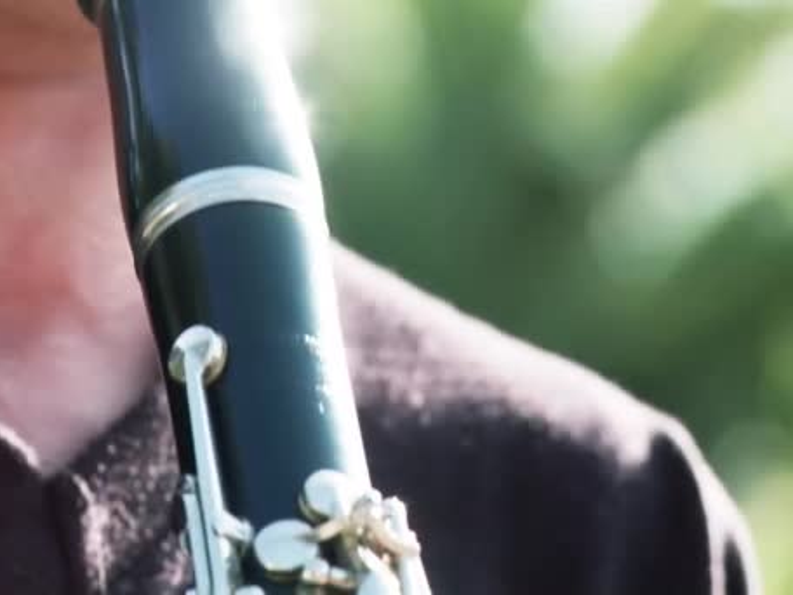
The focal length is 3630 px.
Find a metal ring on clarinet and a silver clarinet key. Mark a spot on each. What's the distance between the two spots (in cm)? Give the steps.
Metal ring on clarinet: at (225, 193), depth ~ 62.3 cm
Silver clarinet key: at (286, 548), depth ~ 60.2 cm
Gap in the image plane ~ 6.0 cm
Depth gap = 62.3 - 60.2 = 2.1 cm
Distance = sqrt(gap in the image plane**2 + depth gap**2) = sqrt(6.0**2 + 2.1**2) = 6.4 cm
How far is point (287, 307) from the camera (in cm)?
62.3
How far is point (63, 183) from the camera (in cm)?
77.9
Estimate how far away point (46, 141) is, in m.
0.773
